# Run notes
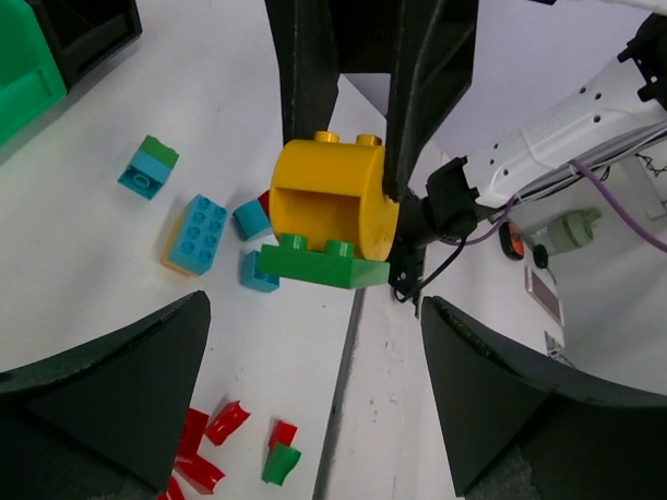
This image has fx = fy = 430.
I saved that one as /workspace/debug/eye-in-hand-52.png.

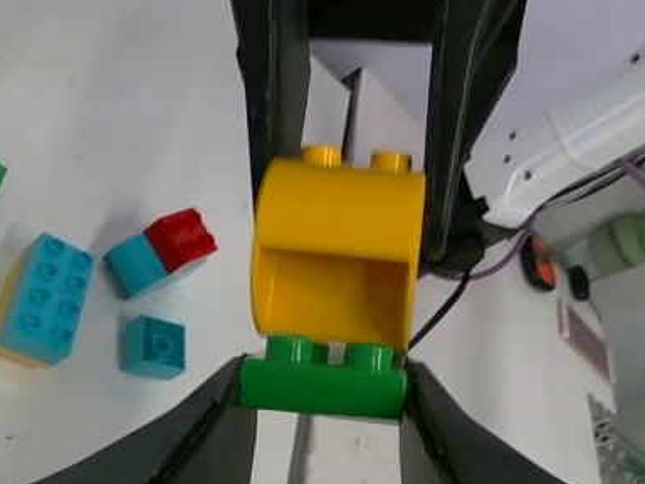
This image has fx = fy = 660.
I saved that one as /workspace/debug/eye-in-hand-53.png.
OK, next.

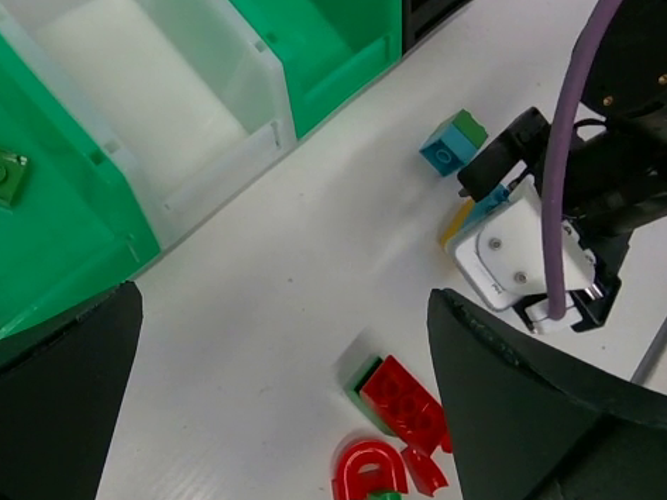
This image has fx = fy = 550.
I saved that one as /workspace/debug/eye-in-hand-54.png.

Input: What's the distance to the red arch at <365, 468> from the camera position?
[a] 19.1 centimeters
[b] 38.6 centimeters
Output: [b]
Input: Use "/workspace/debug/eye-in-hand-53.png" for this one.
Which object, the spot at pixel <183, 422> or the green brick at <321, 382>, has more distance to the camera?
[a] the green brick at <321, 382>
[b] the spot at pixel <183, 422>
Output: [a]
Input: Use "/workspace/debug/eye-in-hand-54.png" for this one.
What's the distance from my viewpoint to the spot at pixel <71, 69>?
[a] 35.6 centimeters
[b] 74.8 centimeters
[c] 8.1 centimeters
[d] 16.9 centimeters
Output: [a]
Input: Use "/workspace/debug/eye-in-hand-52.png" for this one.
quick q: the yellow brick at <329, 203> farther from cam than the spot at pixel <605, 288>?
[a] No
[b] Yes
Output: [a]
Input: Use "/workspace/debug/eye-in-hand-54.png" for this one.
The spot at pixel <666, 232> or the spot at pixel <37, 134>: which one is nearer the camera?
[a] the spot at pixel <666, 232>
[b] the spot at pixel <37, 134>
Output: [b]
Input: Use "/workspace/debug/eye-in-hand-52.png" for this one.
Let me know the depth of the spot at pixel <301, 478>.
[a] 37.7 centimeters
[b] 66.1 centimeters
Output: [a]
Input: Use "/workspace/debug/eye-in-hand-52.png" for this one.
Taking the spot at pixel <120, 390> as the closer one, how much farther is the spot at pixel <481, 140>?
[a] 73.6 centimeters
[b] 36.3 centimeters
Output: [a]
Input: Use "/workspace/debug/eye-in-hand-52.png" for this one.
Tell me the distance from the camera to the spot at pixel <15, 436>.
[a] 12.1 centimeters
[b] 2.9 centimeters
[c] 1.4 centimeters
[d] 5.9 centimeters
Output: [d]
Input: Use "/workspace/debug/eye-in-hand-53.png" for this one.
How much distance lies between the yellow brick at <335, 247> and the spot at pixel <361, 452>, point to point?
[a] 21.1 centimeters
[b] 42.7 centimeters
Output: [b]
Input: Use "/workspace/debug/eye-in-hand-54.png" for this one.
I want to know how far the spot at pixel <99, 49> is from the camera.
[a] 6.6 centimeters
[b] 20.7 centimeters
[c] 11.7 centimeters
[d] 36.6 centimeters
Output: [d]
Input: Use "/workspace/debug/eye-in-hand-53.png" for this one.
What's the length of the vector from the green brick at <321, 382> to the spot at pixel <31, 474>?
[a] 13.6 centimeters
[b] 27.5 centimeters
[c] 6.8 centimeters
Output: [b]
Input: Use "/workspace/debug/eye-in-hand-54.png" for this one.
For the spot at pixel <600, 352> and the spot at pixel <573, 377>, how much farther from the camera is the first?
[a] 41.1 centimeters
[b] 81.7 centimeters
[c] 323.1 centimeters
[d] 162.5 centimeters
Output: [a]
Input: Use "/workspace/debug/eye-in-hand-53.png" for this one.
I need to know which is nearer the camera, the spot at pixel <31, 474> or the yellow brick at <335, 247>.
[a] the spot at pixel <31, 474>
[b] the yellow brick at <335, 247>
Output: [b]
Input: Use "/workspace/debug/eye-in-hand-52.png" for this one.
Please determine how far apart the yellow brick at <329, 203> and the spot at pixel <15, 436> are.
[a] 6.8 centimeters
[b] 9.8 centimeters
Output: [b]
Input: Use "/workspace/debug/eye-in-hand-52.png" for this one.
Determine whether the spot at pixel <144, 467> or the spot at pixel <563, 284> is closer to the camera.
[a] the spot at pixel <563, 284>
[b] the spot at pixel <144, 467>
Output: [b]
